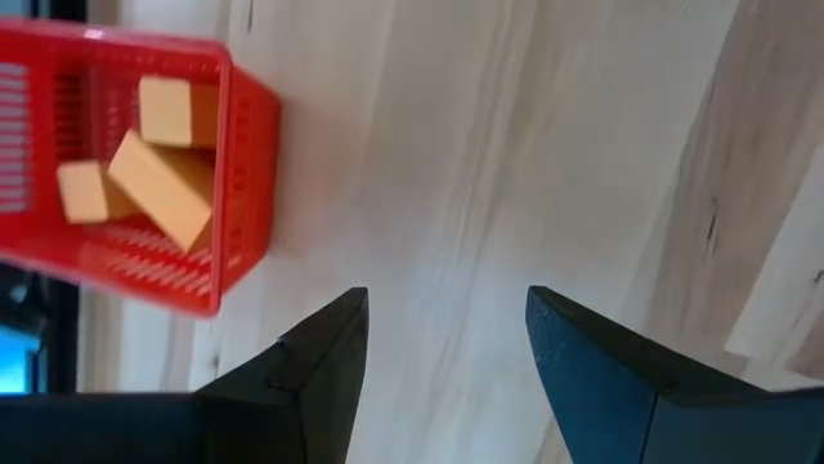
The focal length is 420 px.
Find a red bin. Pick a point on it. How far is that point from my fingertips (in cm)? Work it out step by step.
Where the fingertips would meet: pixel (453, 308), depth ≈ 11.0 cm
Red bin: pixel (238, 155), depth ≈ 17.9 cm
Ahead = object depth - fingertip depth = 17.9 - 11.0 = 6.9 cm
Right of the fingertips ≈ -8.6 cm
Down from the fingertips ≈ -5.4 cm
Total distance = √(ahead² + right² + down²) = √(6.9² + (-8.6)² + (-5.4)²) = 12.3 cm
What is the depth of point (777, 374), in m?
0.173
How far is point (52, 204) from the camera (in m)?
0.240
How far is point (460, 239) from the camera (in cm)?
20.0
